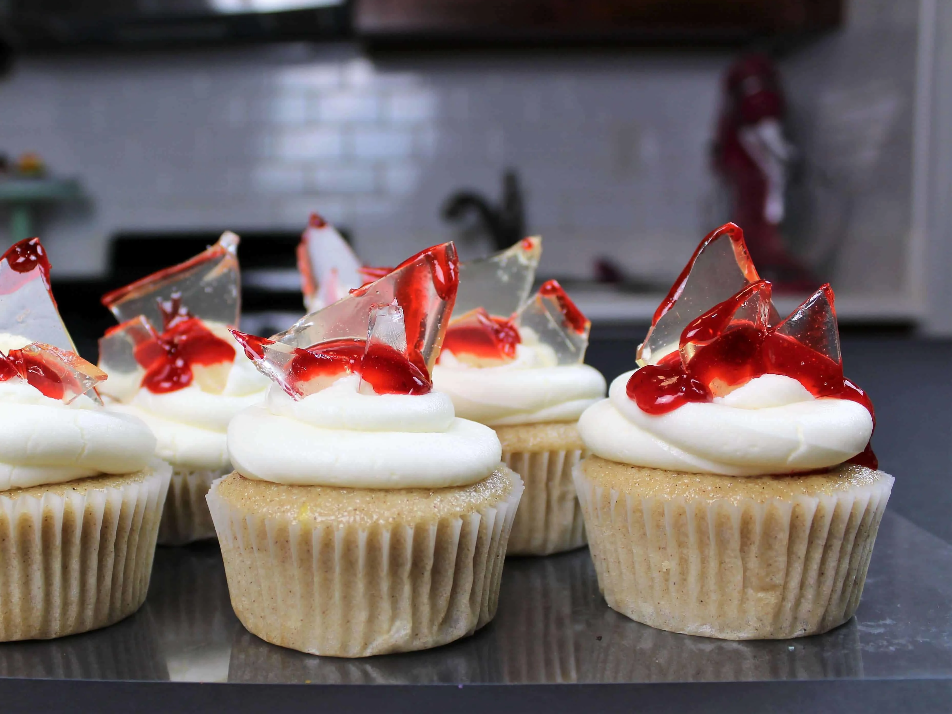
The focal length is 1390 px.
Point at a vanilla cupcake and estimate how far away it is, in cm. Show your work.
Location: (364, 480)
Edge pixels: (354, 654), (381, 279)
Span in the image = √((381 - 354)² + (654 - 279)²) = 376 px
Physical span ≈ 8.3 cm
Depth = focal length × physical span / span in the image = 1390 × 8.3 / 376 = 30.7 cm
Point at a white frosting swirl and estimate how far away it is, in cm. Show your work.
Location: (731, 429)
Edge pixels: (580, 432), (870, 429)
Span in the image = √((870 - 580)² + (432 - 429)²) = 290 px
Physical span ≈ 6.4 cm
Depth = focal length × physical span / span in the image = 1390 × 6.4 / 290 = 30.7 cm
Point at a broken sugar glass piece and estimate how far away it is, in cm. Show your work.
Location: (351, 326)
Edge pixels: (263, 373), (455, 285)
Span in the image = √((455 - 263)² + (373 - 285)²) = 211 px
Physical span ≈ 4.8 cm
Depth = focal length × physical span / span in the image = 1390 × 4.8 / 211 = 31.6 cm
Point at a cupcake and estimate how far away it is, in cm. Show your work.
Location: (733, 463)
Edge pixels: (730, 224), (733, 637)
Span in the image = √((733 - 730)² + (637 - 224)²) = 413 px
Physical span ≈ 9.3 cm
Depth = focal length × physical span / span in the image = 1390 × 9.3 / 413 = 31.3 cm
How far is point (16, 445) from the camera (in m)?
0.30
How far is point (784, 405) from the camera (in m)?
0.31
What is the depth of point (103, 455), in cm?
31.7
